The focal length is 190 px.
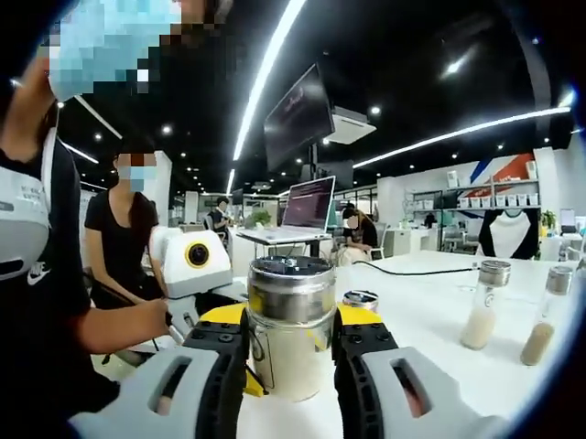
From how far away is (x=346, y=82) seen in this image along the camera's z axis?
2.322 metres

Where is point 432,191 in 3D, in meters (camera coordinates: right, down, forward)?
(3.998, -0.773, 4.355)

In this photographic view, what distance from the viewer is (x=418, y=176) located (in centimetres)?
480.7

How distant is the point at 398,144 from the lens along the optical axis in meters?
3.963

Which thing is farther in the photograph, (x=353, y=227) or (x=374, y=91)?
(x=374, y=91)

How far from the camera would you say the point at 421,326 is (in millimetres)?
237

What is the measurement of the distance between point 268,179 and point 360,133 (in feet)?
10.697

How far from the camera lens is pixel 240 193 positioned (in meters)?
4.438

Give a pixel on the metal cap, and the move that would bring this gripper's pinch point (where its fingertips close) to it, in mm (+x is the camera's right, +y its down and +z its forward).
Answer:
(293, 288), offset (-10, -26, -49)

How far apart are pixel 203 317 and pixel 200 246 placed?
0.343ft

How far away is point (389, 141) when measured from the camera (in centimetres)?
392.3

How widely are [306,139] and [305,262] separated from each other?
2.433 feet

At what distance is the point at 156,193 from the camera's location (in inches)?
150.74

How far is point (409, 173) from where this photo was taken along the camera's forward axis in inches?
202.88

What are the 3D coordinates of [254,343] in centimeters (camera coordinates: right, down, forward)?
(-2.0, 6.7, 8.7)

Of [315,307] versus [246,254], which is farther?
[246,254]

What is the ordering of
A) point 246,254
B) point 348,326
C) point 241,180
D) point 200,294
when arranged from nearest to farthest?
point 348,326, point 200,294, point 246,254, point 241,180

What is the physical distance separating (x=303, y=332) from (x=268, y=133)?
1.159 m
